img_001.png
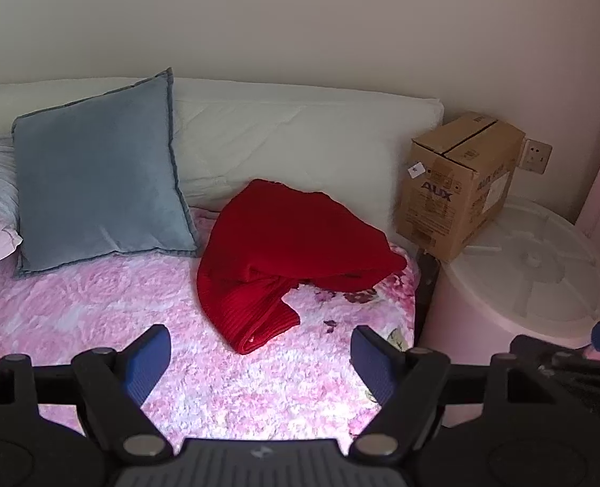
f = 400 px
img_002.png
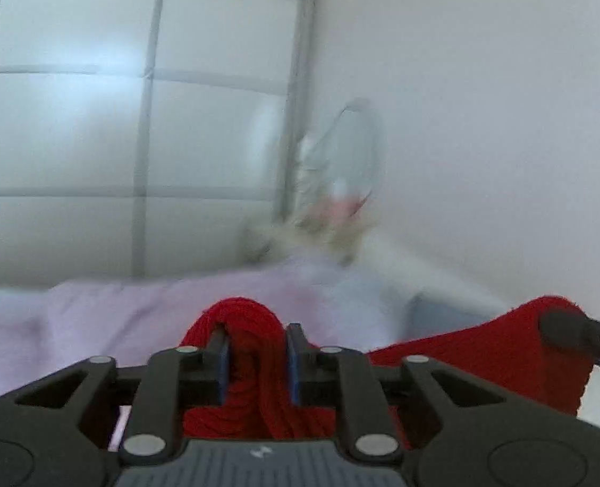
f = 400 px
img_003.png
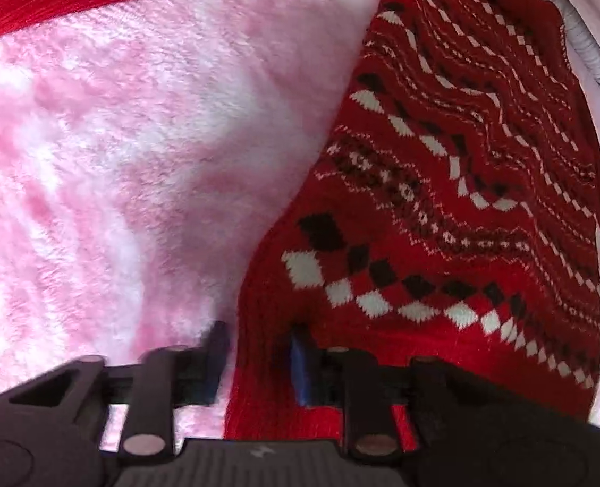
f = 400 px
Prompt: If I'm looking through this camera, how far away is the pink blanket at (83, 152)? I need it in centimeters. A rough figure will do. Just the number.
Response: 15

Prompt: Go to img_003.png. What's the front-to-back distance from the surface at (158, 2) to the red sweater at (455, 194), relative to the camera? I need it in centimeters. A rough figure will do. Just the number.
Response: 6

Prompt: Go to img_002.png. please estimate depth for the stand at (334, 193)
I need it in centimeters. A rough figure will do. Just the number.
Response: 192

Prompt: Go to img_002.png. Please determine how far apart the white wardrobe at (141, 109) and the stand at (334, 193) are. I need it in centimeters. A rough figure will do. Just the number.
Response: 105

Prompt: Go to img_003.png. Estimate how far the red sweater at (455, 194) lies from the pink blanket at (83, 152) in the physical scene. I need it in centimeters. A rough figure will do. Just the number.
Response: 21

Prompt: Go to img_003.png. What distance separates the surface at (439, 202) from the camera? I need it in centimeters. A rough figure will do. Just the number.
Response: 23

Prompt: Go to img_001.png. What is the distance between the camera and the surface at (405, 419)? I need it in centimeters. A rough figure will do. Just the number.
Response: 7

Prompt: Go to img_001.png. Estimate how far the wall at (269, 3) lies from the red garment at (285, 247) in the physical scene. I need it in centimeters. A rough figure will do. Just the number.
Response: 58

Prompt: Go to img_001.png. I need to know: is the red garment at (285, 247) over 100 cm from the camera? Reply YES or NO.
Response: NO

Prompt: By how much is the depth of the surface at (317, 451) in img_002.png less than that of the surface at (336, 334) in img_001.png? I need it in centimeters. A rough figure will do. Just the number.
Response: 60

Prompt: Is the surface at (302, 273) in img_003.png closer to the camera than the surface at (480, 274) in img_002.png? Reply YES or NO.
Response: YES

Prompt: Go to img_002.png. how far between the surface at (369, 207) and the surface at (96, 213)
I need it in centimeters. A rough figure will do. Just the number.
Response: 134

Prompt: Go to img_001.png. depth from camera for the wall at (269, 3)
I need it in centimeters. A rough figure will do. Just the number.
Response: 82

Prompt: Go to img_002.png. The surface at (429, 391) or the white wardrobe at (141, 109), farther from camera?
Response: white wardrobe at (141, 109)

